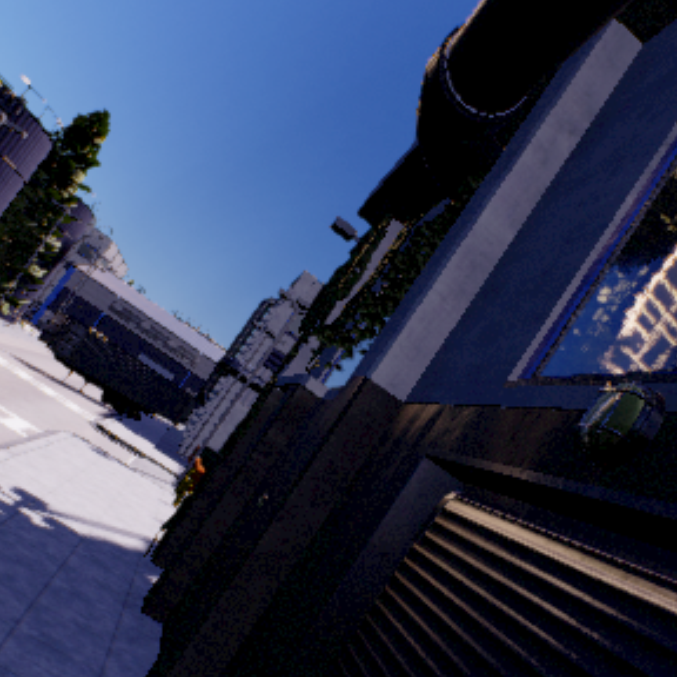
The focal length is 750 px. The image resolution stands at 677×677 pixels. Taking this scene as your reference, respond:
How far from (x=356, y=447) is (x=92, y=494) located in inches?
566

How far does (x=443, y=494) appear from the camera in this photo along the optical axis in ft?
19.9

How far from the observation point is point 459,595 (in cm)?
469

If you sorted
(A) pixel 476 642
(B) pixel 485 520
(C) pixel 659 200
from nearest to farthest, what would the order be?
1. (A) pixel 476 642
2. (B) pixel 485 520
3. (C) pixel 659 200

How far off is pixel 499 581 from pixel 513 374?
186 centimetres

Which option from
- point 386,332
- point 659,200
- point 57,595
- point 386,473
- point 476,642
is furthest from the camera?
point 57,595

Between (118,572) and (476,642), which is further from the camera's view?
(118,572)

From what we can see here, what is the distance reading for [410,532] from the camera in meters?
5.98

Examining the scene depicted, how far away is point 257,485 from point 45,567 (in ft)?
12.3

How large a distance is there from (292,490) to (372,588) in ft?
7.07

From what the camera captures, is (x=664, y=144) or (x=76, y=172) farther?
(x=76, y=172)

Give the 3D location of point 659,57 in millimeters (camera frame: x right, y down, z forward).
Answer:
(3314, -2815, 7960)

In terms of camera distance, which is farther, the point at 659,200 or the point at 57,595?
the point at 57,595

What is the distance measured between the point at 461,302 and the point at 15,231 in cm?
5712

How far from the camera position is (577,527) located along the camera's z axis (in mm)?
4182

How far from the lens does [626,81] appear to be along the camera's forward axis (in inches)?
337

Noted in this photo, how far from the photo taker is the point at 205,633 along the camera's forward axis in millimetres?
7577

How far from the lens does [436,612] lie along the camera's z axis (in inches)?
190

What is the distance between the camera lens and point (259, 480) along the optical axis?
1372cm

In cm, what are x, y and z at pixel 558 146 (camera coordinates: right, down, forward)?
(250, -209, 870)

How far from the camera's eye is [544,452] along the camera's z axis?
14.3 ft

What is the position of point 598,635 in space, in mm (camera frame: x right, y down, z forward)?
(1207, 1383, 3249)

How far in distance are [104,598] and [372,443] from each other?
7.23 m
